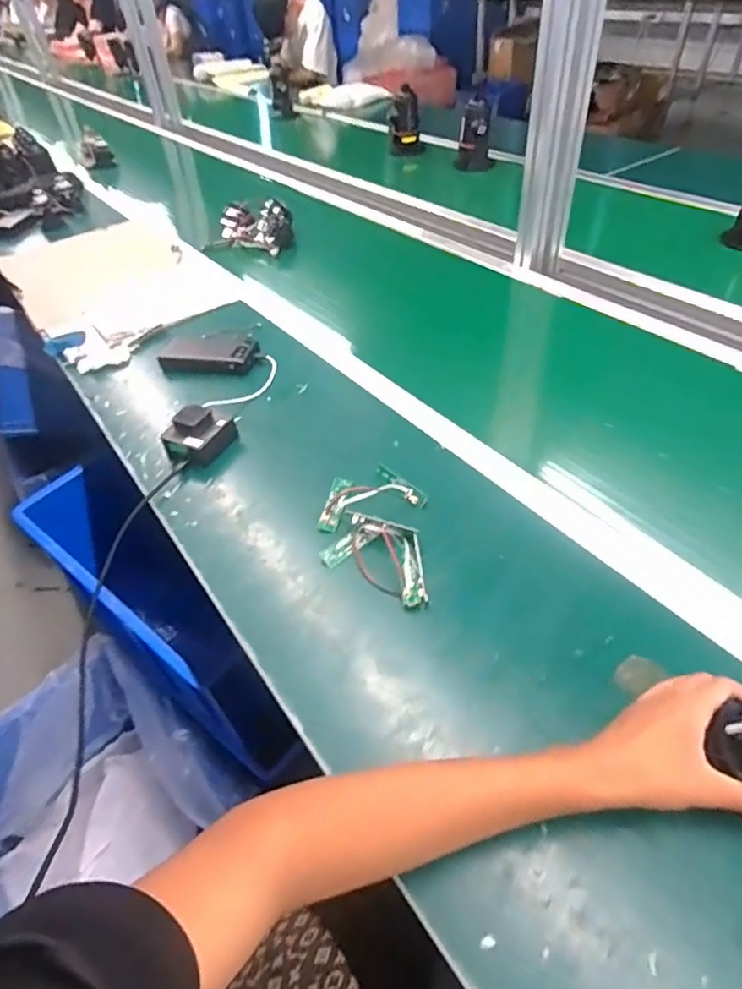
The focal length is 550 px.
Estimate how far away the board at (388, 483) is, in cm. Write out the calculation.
Edges: (317, 527), (426, 496)
Physical span: about 13.8 cm
Span in the image = sqrt((426 - 317)^2 + (527 - 496)^2) = 113 px
Depth = focal length * physical span / span in the image = 550 * 13.8 / 113 = 67.2 cm
